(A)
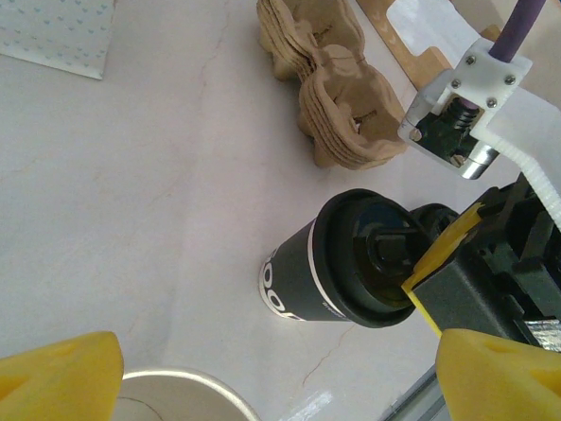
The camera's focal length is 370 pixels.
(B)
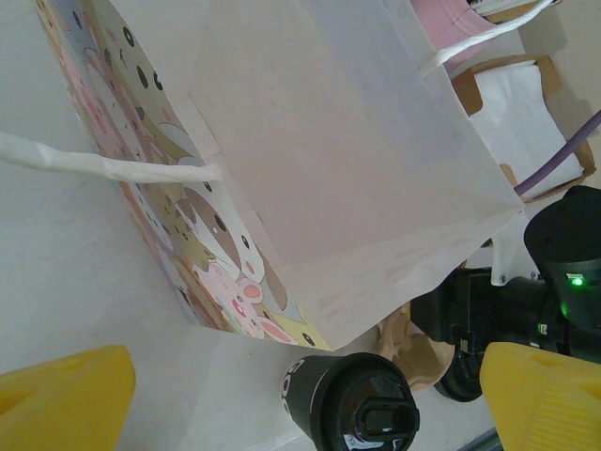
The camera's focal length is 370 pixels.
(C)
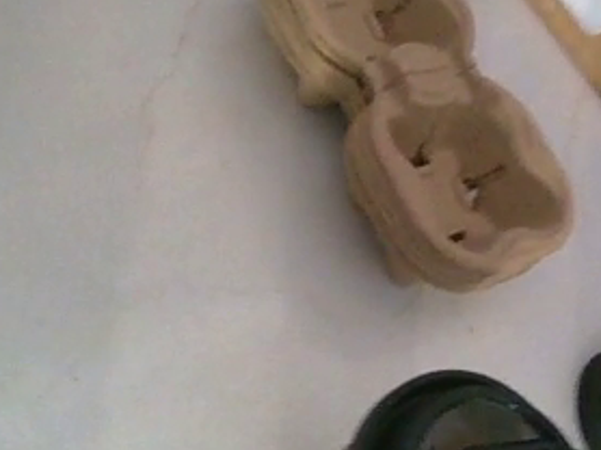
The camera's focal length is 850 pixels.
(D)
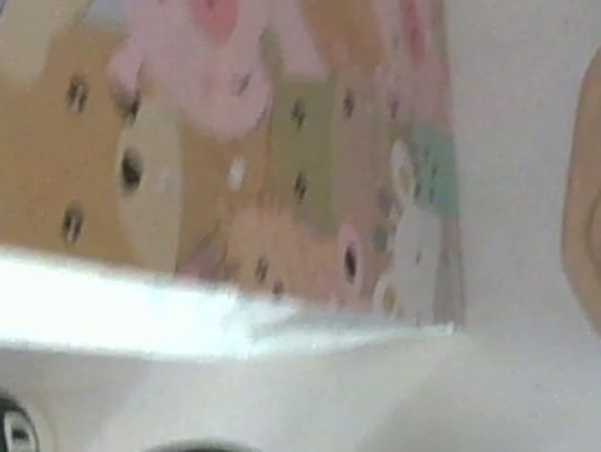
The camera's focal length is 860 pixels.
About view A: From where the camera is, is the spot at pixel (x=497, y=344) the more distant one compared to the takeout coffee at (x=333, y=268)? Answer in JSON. {"estimate": false}
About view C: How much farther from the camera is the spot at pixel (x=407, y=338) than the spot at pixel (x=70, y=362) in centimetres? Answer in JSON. {"estimate_cm": 6.5}
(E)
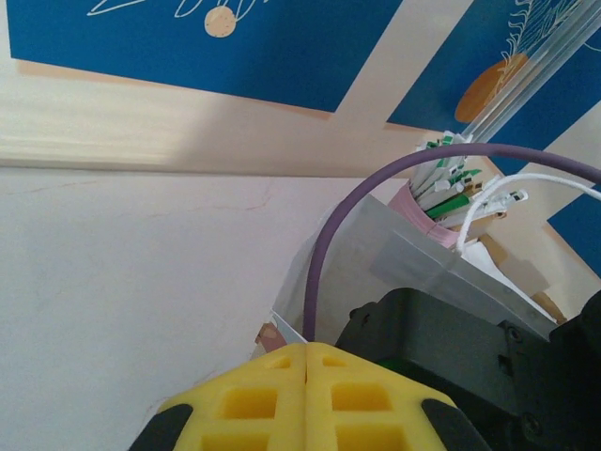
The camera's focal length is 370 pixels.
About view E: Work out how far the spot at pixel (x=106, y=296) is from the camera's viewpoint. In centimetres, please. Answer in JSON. {"estimate_cm": 37.5}
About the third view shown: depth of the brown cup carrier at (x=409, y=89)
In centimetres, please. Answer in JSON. {"estimate_cm": 41.2}
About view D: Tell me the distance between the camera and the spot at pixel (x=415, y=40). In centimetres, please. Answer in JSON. {"estimate_cm": 29.4}
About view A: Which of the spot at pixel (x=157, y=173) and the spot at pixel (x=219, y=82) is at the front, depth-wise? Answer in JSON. {"estimate": "spot at pixel (x=157, y=173)"}
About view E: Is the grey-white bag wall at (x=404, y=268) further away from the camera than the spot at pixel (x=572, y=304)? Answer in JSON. {"estimate": false}
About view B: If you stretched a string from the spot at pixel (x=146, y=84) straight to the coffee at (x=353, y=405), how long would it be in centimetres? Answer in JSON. {"estimate_cm": 24.4}
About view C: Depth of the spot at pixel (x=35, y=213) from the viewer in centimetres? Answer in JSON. {"estimate_cm": 38.5}
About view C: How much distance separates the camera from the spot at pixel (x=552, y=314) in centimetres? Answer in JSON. {"estimate_cm": 46.9}
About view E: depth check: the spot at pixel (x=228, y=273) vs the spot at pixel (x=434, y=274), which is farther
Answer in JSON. {"estimate": "spot at pixel (x=228, y=273)"}
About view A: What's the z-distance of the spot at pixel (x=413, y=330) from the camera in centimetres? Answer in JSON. {"estimate_cm": 37.8}
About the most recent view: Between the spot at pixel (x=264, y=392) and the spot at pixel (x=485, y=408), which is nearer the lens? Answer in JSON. {"estimate": "spot at pixel (x=264, y=392)"}
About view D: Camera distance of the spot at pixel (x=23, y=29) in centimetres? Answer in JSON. {"estimate_cm": 13.7}
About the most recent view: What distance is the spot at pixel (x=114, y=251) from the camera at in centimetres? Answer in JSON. {"estimate_cm": 41.1}
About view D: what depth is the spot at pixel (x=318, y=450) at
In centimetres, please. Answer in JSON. {"estimate_cm": 32.4}
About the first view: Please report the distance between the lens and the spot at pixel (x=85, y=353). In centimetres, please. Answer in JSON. {"estimate_cm": 7.8}
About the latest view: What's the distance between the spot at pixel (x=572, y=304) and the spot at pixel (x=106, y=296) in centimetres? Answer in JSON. {"estimate_cm": 79.0}
